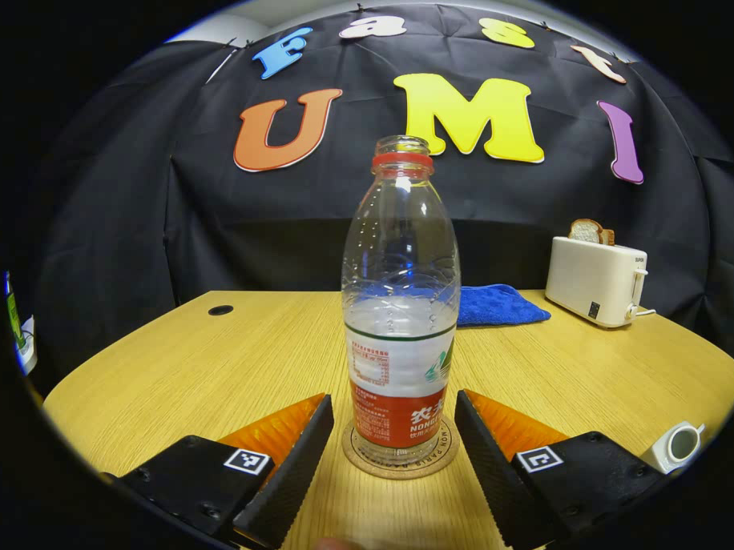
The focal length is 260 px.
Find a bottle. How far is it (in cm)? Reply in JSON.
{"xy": [401, 261], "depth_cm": 9.5}
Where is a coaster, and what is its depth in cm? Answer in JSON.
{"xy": [437, 459], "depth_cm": 13.0}
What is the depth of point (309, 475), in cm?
8.3
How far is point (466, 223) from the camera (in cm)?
45.5
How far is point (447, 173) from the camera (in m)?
0.438
